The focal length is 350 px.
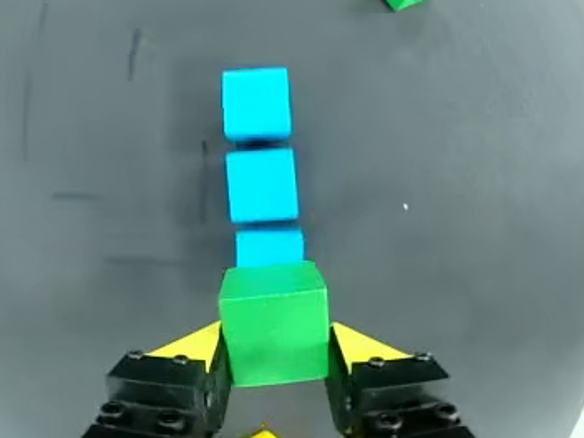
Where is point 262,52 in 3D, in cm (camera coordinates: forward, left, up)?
(17.7, 1.6, 9.2)

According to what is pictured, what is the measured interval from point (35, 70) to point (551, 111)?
0.354 metres

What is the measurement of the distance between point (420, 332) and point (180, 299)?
143 mm

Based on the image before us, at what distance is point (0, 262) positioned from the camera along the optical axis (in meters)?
0.186

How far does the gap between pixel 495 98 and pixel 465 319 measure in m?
0.138

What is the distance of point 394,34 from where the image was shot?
17.6 cm

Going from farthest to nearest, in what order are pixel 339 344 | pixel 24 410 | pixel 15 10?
pixel 24 410 → pixel 15 10 → pixel 339 344

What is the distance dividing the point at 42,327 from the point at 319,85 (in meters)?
0.243

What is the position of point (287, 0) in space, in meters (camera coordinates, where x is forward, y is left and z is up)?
(0.174, 0.001, 0.126)

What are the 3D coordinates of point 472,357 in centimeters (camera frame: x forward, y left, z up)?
(19.6, -11.9, -9.3)

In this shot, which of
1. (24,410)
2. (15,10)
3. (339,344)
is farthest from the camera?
(24,410)

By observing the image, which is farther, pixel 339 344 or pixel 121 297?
pixel 121 297

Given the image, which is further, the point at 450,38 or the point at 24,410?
the point at 24,410

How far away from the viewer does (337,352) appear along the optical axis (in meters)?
0.092

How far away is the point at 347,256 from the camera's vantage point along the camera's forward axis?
188mm

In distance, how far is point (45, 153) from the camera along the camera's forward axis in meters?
0.180

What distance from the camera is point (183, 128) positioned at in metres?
0.180

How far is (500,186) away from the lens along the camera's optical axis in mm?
186

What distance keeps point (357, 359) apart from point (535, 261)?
0.595 ft

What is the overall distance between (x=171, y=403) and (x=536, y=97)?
0.252 meters

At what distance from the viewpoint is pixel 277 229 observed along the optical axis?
160 mm

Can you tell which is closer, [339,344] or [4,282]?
[339,344]

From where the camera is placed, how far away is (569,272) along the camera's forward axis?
0.632 feet
